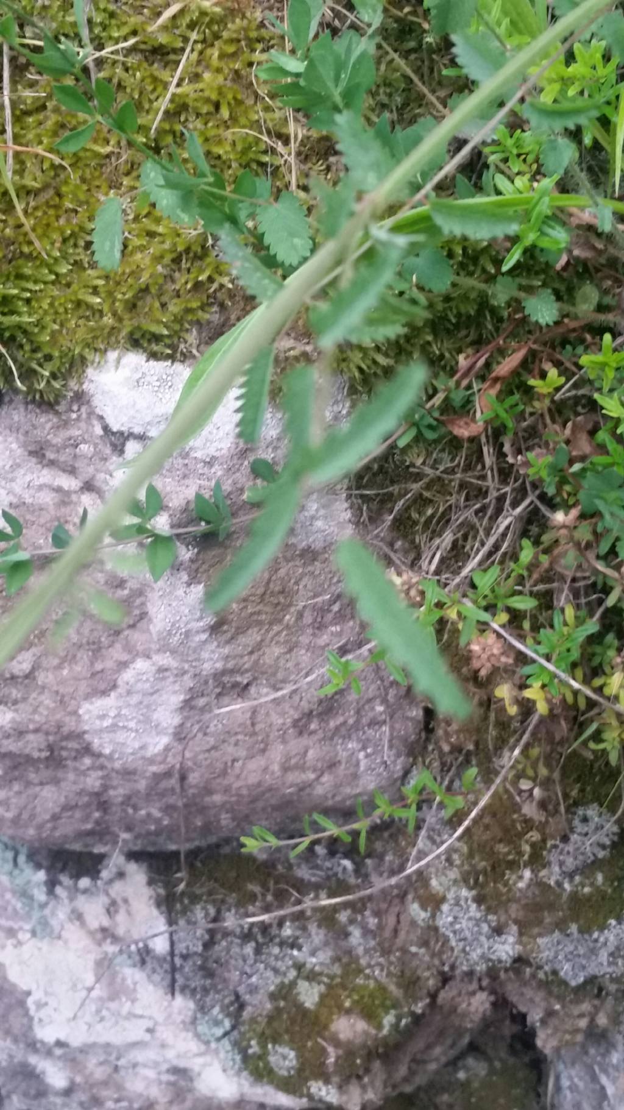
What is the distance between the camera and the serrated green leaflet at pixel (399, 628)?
Around 12.1 centimeters.
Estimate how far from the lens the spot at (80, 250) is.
Roughly 24.4 centimeters.
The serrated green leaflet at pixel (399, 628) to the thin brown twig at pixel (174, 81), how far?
The distance is about 17.8 centimeters.
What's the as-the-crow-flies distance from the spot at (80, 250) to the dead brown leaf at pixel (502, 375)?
Around 11.3 centimeters, point to point.
